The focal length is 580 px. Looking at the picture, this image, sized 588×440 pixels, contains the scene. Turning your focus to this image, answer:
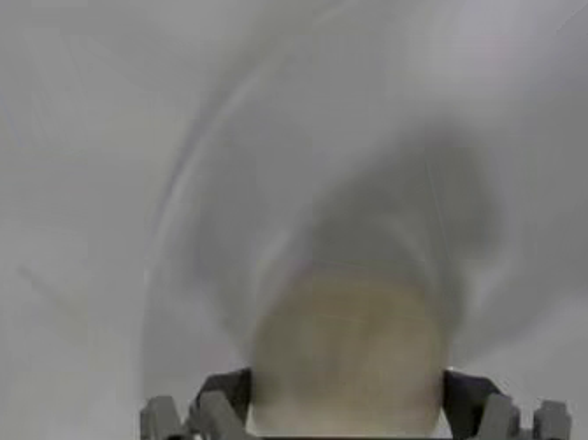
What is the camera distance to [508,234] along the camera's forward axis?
229mm

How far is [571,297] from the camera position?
22.8 cm

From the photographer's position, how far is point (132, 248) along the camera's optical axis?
0.833 feet

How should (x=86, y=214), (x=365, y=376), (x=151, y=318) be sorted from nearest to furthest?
(x=365, y=376)
(x=151, y=318)
(x=86, y=214)

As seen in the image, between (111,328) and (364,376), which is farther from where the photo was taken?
(111,328)

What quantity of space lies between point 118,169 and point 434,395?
0.531 ft

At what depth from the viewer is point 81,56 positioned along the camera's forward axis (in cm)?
25.4

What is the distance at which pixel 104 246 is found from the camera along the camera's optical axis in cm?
25.5

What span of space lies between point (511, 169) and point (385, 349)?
0.288 ft

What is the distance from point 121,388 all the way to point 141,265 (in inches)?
2.21

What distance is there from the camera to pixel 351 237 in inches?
9.28

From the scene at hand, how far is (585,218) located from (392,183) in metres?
0.08

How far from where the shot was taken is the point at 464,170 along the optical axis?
0.23m

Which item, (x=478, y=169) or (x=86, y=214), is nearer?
(x=478, y=169)

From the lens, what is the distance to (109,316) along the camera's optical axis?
25.6cm

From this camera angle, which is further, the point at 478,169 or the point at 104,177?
the point at 104,177

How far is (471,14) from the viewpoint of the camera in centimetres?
21.6

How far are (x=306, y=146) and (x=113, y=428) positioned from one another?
0.15 meters

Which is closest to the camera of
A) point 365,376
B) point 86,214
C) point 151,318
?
point 365,376

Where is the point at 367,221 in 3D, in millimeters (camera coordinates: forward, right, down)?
(235, 30, 1)

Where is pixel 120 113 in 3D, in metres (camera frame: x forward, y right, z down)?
(0.253, -0.074, -0.046)

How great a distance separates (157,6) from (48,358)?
0.531ft

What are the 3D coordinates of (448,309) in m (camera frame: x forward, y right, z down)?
(0.234, 0.064, 0.037)
